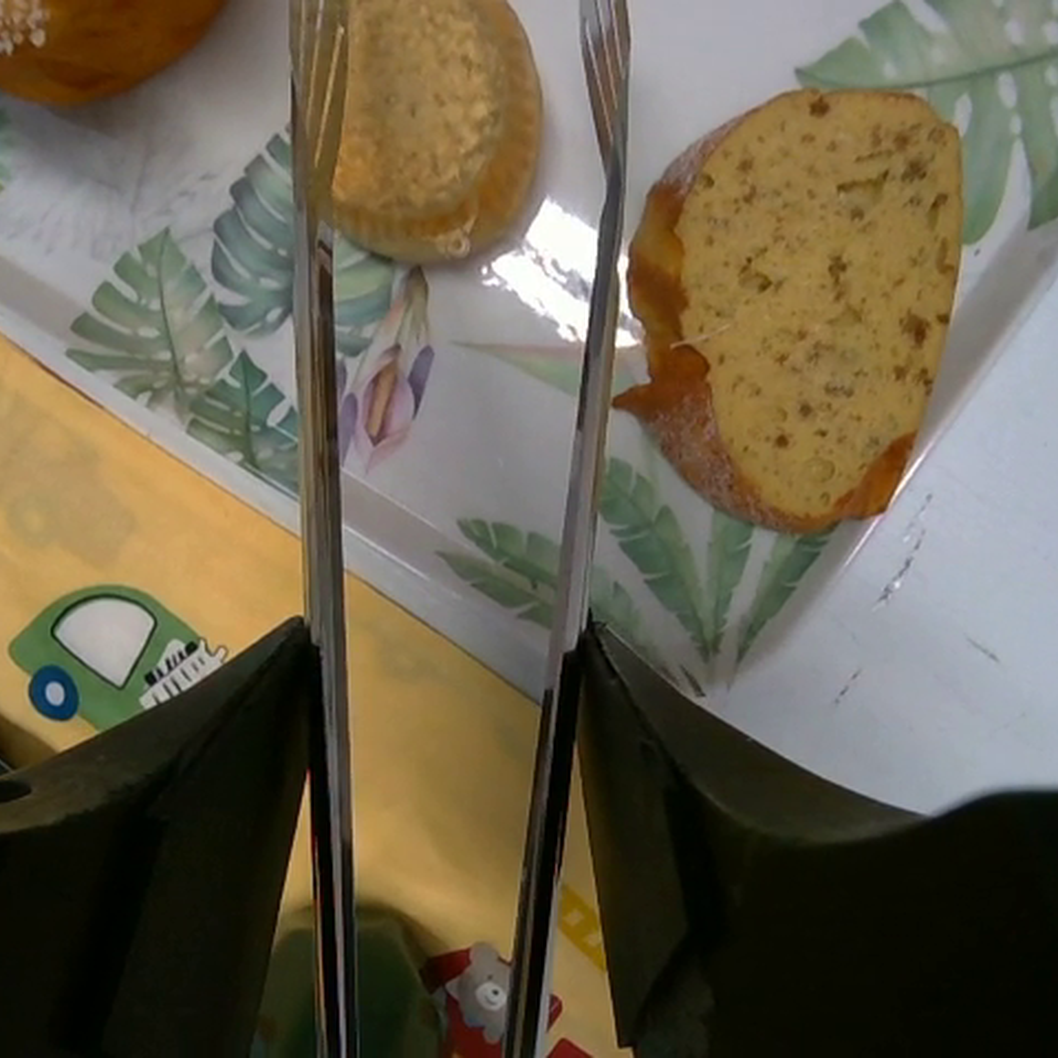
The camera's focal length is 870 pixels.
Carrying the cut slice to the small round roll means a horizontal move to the left in the frame.
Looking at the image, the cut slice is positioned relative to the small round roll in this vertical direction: down.
